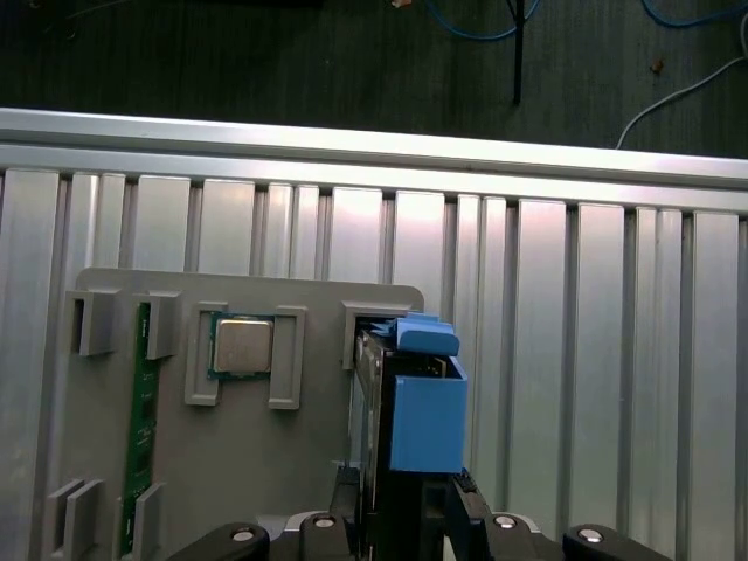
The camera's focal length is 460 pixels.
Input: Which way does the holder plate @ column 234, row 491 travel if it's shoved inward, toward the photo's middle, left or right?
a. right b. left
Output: a
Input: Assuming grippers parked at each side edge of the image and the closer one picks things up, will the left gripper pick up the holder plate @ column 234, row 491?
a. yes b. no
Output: a
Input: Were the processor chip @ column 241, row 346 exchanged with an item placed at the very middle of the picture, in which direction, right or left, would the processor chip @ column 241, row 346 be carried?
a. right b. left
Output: a
